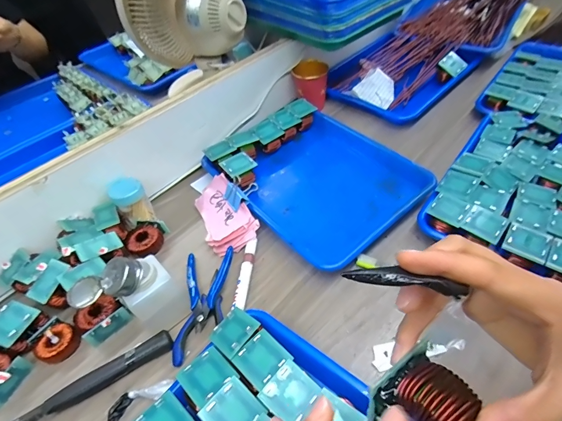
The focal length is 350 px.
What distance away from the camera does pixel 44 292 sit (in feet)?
1.441

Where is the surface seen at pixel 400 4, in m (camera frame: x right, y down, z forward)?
(0.240, -0.413, 0.682)

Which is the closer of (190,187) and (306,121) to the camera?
(190,187)

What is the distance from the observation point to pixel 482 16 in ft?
2.843

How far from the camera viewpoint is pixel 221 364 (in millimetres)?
356

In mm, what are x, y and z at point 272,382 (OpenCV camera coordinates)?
(-7, 165, 334)

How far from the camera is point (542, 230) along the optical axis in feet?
1.357

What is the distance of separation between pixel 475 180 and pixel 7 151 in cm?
84.5

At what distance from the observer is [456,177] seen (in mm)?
490

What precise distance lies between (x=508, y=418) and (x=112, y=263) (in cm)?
36.0

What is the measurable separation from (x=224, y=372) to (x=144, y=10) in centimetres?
59.8

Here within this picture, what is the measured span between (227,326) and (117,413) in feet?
0.464

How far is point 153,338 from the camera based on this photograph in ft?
1.358

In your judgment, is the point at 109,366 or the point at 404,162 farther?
the point at 404,162

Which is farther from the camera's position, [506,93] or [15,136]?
[15,136]

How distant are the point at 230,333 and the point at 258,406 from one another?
7.6 cm

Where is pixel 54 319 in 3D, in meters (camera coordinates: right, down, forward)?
(-0.278, 0.135, 0.445)

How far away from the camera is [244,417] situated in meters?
0.321

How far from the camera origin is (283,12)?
2.144 ft

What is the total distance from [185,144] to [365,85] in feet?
1.217

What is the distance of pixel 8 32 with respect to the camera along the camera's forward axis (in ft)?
2.663

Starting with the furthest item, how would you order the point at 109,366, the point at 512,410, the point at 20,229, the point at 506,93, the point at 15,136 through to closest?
the point at 15,136 → the point at 506,93 → the point at 20,229 → the point at 109,366 → the point at 512,410

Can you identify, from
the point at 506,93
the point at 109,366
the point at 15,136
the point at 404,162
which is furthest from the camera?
the point at 15,136
